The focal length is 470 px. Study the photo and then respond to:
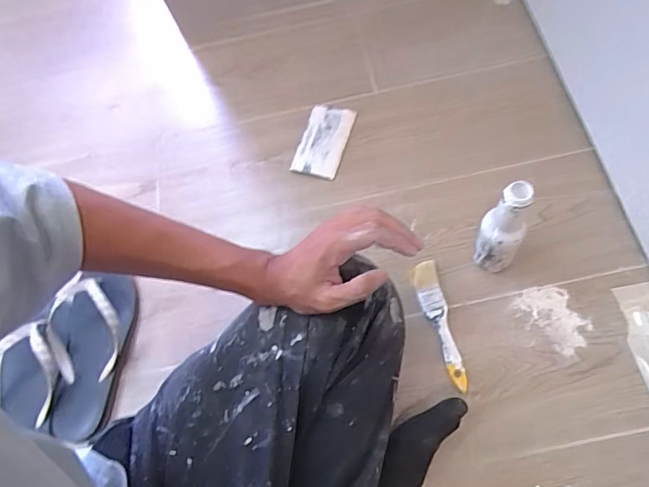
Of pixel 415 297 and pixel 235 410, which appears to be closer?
pixel 235 410

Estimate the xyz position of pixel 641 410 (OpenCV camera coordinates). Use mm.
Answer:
(395, 209, 552)

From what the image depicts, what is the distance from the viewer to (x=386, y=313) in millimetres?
486

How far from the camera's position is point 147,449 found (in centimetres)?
48.7

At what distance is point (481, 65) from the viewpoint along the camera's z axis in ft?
2.526

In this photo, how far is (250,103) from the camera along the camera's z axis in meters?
0.810

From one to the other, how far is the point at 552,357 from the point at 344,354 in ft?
1.026

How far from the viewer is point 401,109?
765 mm

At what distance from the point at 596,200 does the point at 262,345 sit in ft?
1.722

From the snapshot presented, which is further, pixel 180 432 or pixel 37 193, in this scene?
pixel 180 432

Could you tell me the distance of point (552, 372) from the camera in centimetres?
58.7

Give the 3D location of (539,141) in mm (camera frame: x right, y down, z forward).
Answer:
(339, -161, 711)

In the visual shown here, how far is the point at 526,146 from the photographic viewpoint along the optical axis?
0.713m

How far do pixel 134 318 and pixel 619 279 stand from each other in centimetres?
68.9

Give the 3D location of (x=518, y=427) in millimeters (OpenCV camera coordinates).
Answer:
(244, 232, 571)

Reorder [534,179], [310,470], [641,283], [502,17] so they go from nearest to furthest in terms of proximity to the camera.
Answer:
[310,470]
[641,283]
[534,179]
[502,17]

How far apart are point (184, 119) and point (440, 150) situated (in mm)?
446

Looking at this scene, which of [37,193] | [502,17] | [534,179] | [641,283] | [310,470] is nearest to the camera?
[37,193]

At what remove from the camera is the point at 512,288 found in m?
0.636

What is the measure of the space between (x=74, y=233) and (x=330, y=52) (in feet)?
1.879

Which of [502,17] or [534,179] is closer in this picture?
[534,179]

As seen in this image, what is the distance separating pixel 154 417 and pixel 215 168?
40.0 centimetres

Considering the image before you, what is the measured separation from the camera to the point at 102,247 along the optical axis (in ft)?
1.415
